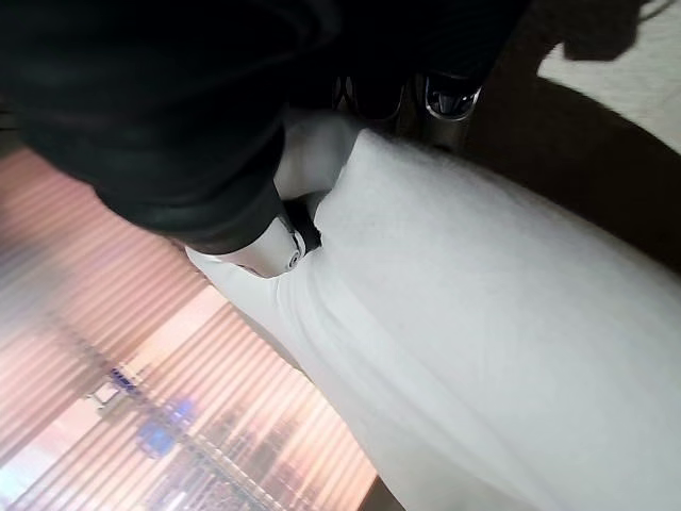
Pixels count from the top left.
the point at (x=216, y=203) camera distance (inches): 2.8
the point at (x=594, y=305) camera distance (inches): 3.2
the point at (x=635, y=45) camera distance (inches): 5.8
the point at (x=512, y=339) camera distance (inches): 3.4
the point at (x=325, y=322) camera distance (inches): 4.4
